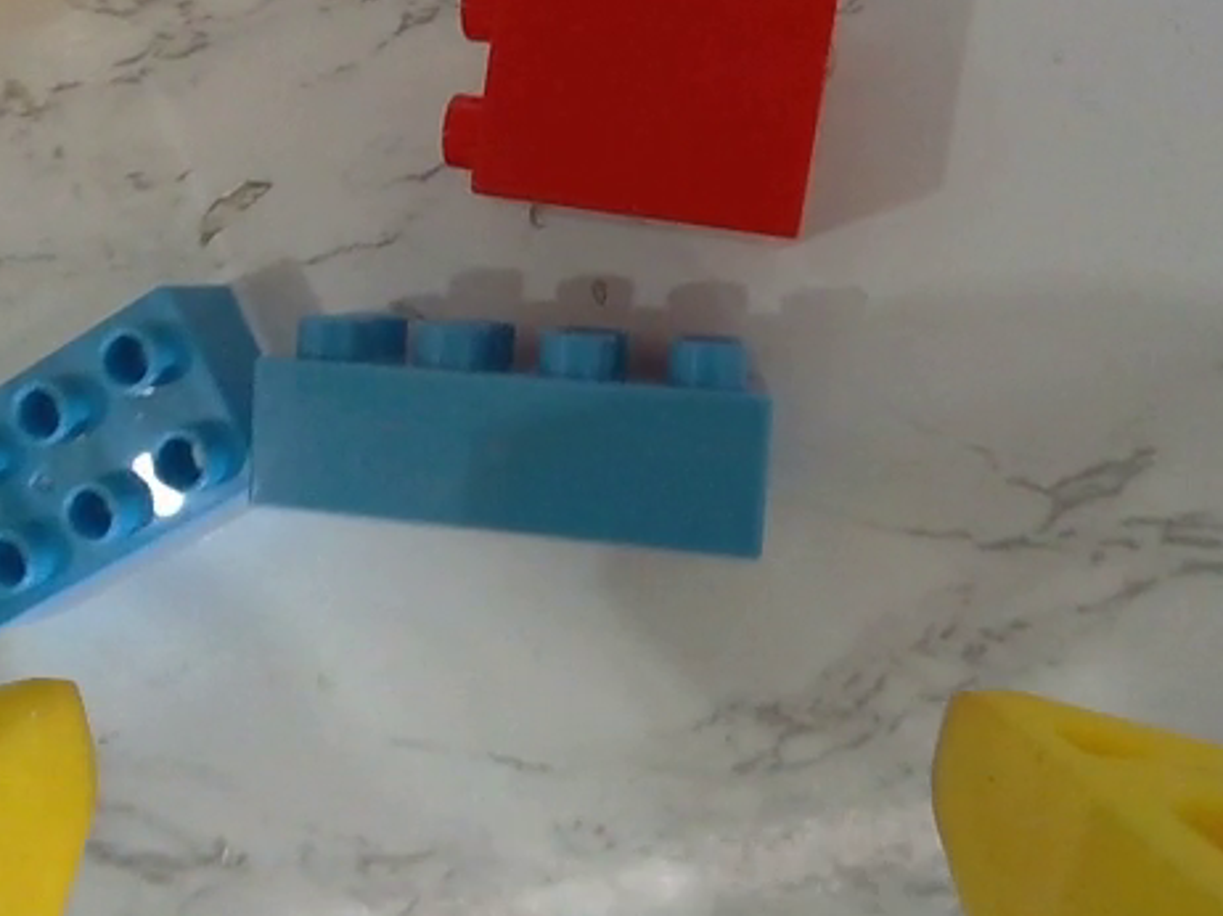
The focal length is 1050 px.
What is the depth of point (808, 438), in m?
0.15
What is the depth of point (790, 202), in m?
0.12
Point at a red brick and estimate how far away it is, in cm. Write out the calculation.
Position in the image: (655, 86)
Edges: (488, 51), (821, 96)
Apparent size = sqrt((821 - 488)**2 + (96 - 51)**2) = 336 px
Actual size ~ 3.8 cm
Depth = focal length * actual size / apparent size = 1050 * 3.8 / 336 = 11.9 cm
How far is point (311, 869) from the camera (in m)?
0.17
